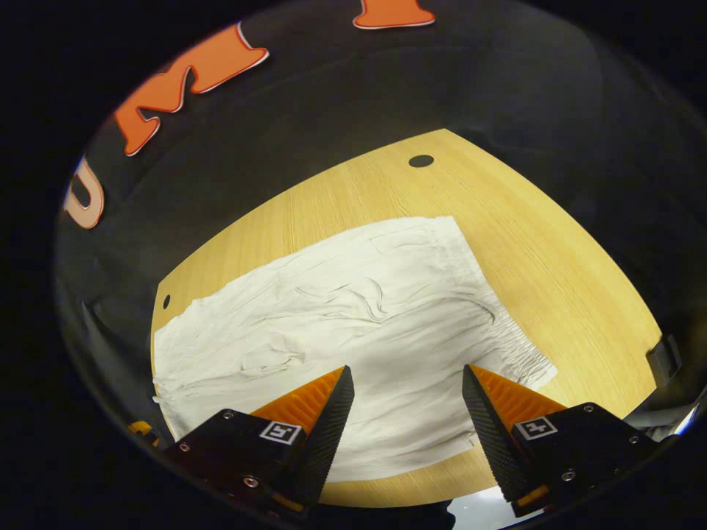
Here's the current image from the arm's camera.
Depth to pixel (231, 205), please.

about 0.515 meters

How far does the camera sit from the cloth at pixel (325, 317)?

about 0.287 meters

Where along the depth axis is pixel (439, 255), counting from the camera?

about 0.282 meters

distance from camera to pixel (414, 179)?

about 0.403 meters

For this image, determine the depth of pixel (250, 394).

about 0.265 meters

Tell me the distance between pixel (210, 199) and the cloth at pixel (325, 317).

about 0.439 meters

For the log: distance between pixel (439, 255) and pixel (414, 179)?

about 0.207 meters

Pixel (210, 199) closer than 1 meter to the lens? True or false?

true

